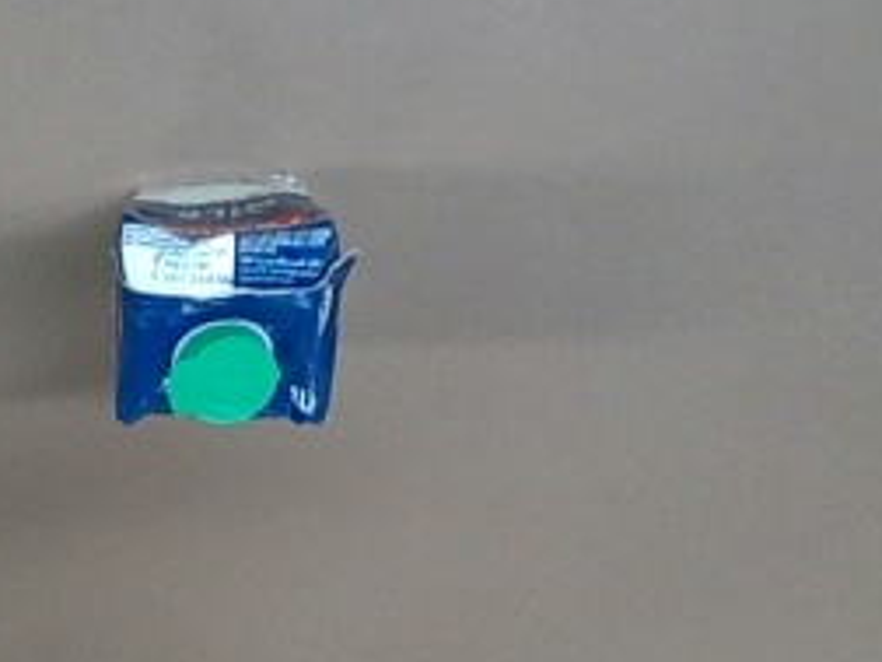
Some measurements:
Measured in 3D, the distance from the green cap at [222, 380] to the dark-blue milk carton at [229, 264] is 0.04 meters.
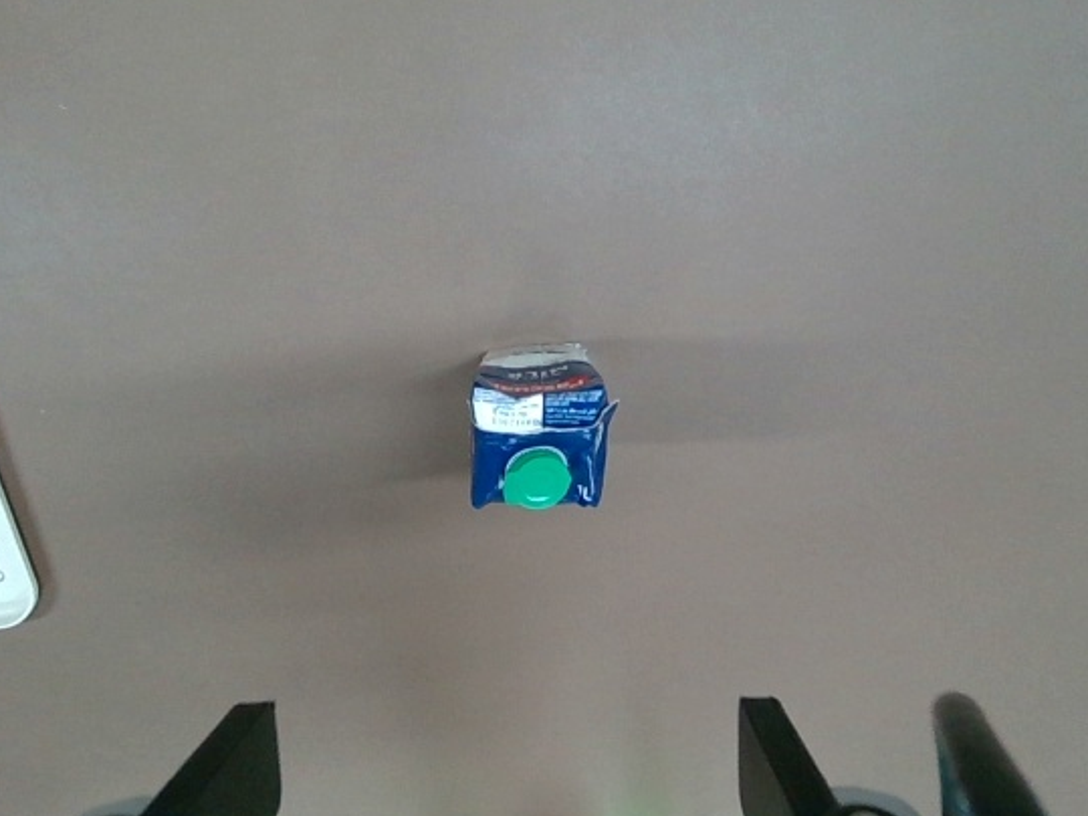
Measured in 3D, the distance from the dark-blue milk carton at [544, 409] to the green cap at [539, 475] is 0.03 meters.
